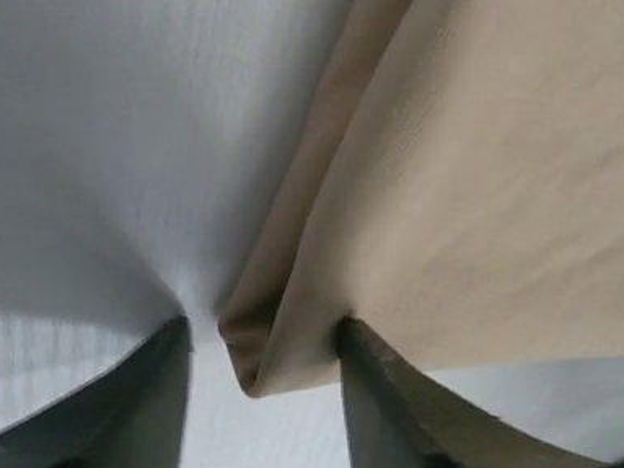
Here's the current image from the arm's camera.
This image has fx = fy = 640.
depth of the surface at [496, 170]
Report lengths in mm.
Roughly 144 mm.

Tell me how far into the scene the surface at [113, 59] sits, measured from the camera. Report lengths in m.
Approximately 0.101 m.

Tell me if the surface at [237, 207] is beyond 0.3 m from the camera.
No

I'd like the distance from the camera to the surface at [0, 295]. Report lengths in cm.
The surface at [0, 295] sits about 11.5 cm away.

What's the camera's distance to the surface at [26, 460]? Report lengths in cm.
6.5 cm from the camera.

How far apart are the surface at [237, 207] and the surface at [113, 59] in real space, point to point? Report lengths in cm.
roughly 4.2 cm

